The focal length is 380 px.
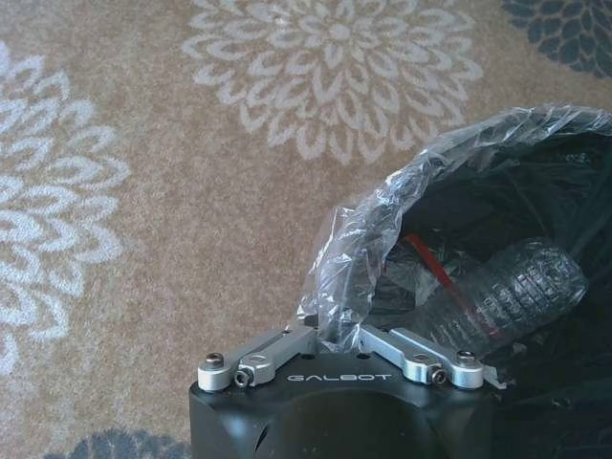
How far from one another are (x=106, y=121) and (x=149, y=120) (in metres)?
0.051

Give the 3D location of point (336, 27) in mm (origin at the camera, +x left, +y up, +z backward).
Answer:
(-44, 310, -557)

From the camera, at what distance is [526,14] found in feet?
2.025

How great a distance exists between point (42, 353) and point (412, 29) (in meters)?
0.649

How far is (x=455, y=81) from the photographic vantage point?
1.836 feet

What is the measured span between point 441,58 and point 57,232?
572 mm

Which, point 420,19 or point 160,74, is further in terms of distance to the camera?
point 420,19

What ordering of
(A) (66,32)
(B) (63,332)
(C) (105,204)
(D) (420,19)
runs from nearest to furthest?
1. (B) (63,332)
2. (C) (105,204)
3. (A) (66,32)
4. (D) (420,19)

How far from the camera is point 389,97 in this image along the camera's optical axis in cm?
53.8

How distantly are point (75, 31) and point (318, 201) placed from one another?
393 millimetres

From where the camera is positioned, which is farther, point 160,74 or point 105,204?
point 160,74

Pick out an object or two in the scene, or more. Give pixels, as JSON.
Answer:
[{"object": "bottle", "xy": [497, 302]}]

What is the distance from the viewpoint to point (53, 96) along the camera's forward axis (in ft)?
1.519

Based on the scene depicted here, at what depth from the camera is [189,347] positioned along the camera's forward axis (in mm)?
409

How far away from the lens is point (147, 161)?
458 millimetres

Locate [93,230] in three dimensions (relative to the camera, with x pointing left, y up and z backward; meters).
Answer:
(0.243, 0.005, -0.426)

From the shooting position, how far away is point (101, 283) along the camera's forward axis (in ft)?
1.352

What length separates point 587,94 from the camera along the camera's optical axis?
0.588 m
